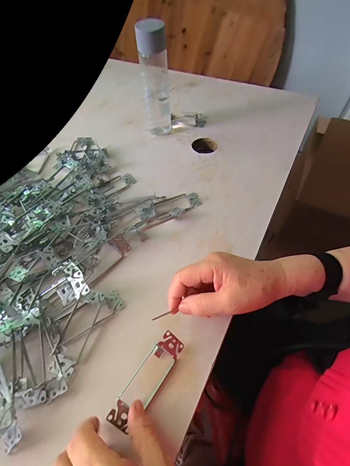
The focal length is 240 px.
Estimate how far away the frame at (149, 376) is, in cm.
27.3
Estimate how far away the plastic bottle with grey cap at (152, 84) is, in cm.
51.5
